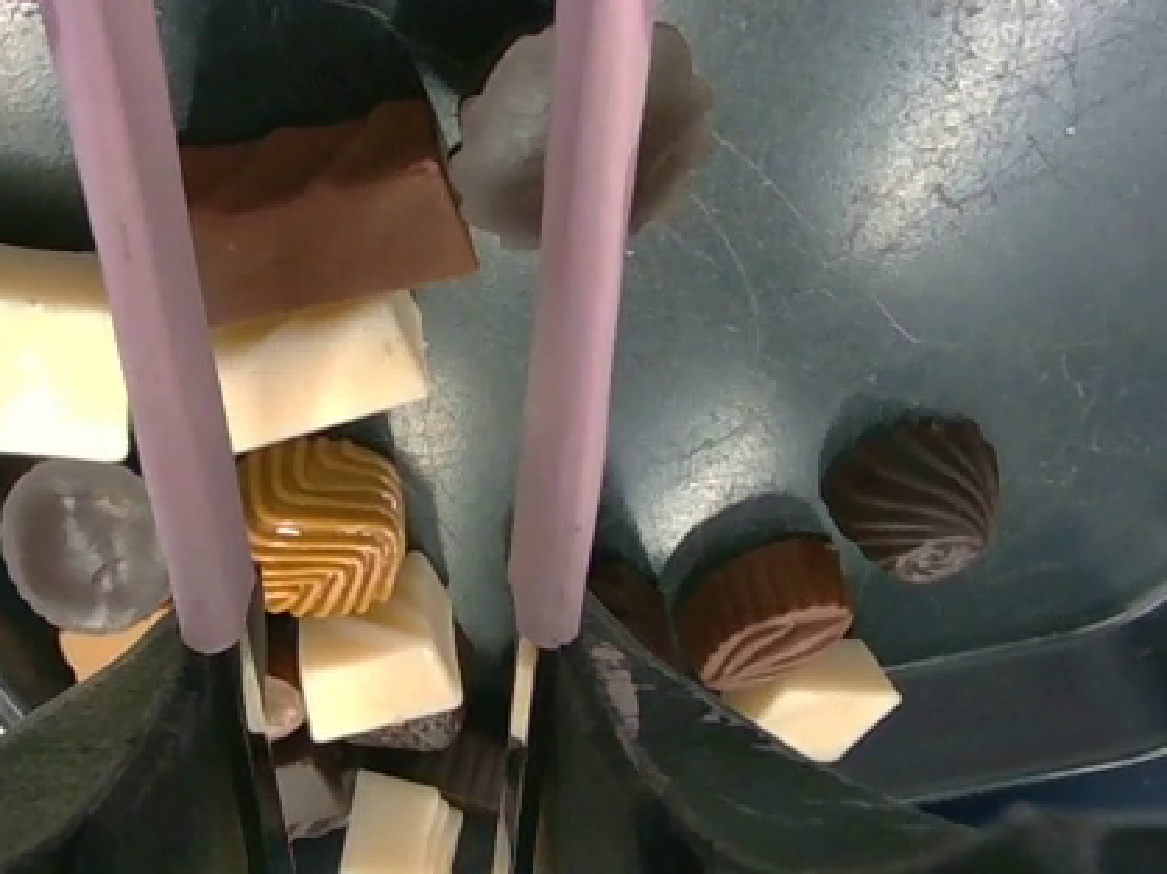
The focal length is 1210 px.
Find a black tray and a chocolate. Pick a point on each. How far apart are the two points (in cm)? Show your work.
Black tray: pixel (1112, 4), depth ≈ 15.0 cm
Chocolate: pixel (914, 478), depth ≈ 20.1 cm
Gap in the image plane ≈ 6.2 cm
Depth gap = 20.1 − 15.0 = 5.1 cm
Straight-line distance = √(gap in the image plane² + depth gap²) = √(6.2² + 5.1²) = 8.0 cm
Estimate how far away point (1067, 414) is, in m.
0.207
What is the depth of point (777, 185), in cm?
16.5
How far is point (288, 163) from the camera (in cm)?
14.3
